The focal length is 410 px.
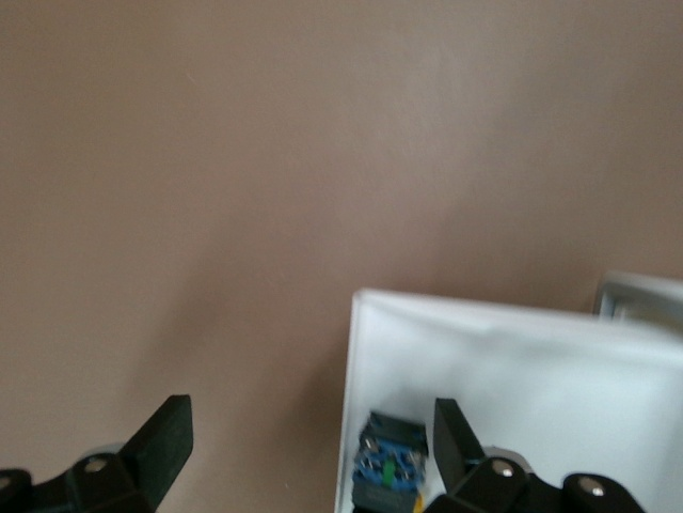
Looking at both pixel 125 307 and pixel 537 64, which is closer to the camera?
pixel 537 64

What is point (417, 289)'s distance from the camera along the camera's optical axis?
30.0cm

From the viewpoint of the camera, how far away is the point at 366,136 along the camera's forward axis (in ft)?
0.969

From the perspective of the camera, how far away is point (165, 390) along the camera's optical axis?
0.351 m

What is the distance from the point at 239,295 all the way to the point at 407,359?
0.154 m

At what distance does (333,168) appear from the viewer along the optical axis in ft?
0.993

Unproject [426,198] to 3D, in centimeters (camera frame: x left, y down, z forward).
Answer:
(-5.8, -4.2, 29.2)

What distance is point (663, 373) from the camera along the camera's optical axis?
0.720 ft

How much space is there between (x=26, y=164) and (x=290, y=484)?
1.164ft

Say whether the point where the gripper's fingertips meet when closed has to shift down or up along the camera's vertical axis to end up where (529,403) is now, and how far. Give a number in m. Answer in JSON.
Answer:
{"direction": "down", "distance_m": 0.023}

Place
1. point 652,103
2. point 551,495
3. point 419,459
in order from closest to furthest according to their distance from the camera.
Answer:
point 551,495 → point 419,459 → point 652,103

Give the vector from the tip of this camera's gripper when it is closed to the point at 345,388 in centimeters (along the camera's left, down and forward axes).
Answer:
(-1.2, 4.1, 15.5)

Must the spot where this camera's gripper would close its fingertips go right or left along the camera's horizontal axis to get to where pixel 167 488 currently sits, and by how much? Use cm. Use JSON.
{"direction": "left", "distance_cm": 4.5}

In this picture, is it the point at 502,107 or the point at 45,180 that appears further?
the point at 45,180

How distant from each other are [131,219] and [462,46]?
28.6 centimetres

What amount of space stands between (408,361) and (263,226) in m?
0.154

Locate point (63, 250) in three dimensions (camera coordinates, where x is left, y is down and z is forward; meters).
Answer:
(0.245, -0.007, 0.357)

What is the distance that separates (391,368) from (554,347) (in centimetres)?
9.0

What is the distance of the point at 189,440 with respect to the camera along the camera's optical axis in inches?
5.91

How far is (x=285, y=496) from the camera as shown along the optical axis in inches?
13.32

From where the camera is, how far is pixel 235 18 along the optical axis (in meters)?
0.306

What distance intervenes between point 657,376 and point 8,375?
0.512 metres

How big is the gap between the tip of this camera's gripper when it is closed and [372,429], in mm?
75

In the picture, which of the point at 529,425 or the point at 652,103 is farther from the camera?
the point at 652,103

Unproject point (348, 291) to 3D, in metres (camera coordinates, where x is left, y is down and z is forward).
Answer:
(-0.003, 0.025, 0.310)

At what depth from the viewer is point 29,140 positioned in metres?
0.352

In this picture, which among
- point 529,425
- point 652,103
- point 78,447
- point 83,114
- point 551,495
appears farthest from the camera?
point 78,447
